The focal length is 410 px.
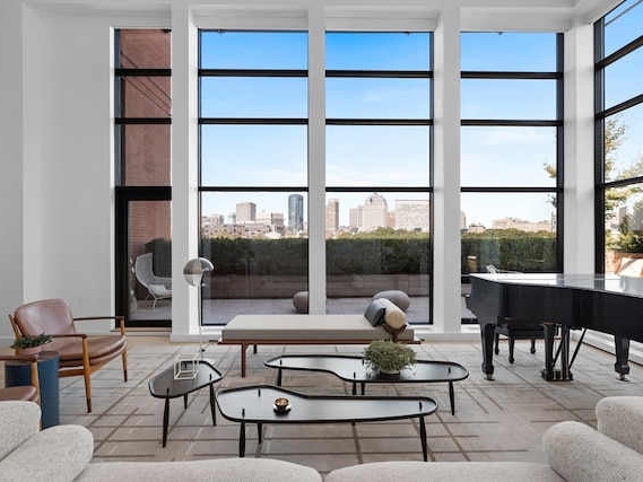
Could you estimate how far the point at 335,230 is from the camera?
6.34 metres

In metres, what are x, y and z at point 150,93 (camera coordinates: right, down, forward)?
(-2.66, -2.30, 6.29)

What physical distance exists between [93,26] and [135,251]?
341 centimetres

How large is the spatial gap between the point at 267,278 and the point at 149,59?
387cm

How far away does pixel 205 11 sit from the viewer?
19.5 ft

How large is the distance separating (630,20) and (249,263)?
6.25m

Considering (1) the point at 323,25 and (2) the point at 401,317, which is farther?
(1) the point at 323,25

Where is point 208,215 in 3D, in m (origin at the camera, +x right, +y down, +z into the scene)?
(-1.76, -0.40, 6.30)

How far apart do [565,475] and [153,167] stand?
20.7ft

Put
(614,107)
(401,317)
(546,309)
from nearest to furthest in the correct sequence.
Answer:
1. (546,309)
2. (401,317)
3. (614,107)

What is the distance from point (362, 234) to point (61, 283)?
180 inches

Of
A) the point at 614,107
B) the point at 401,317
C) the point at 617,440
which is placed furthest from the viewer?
the point at 614,107

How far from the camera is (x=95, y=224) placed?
6.00m

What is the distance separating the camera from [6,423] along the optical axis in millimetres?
1476

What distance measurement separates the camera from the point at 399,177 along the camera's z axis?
634 centimetres

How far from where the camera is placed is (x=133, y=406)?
3517mm

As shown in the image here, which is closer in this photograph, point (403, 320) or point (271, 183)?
point (403, 320)

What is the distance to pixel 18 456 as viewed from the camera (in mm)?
1392

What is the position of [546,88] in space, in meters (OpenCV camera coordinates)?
(3.52, -2.39, 6.39)

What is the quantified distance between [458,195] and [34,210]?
6097 millimetres

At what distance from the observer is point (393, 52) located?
248 inches

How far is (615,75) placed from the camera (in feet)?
18.7

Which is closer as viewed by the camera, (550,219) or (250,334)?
(250,334)
